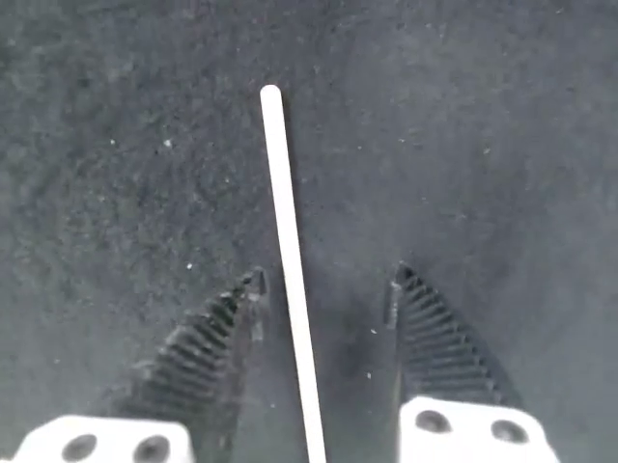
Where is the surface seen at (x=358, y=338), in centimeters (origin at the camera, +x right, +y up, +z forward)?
(1.9, -3.9, 15.3)

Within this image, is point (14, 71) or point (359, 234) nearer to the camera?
point (14, 71)

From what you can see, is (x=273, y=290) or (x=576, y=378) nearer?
(x=273, y=290)

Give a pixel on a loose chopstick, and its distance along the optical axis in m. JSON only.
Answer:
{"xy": [286, 240], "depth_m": 0.140}

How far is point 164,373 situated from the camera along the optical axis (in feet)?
0.294

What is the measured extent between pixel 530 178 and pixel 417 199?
0.136 ft

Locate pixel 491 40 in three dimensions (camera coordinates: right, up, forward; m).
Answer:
(0.059, 0.059, 0.139)

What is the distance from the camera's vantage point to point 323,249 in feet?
0.471

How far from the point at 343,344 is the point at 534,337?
0.075 metres

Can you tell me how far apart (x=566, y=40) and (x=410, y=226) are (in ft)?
0.258

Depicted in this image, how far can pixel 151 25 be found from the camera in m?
0.120

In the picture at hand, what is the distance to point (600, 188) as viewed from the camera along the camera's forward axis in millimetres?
158

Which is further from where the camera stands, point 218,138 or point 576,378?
point 576,378

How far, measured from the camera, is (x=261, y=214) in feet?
0.449

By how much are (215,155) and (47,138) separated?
45 millimetres

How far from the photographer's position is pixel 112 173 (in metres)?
0.126

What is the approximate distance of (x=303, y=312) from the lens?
147mm

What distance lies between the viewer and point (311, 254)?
5.63 inches
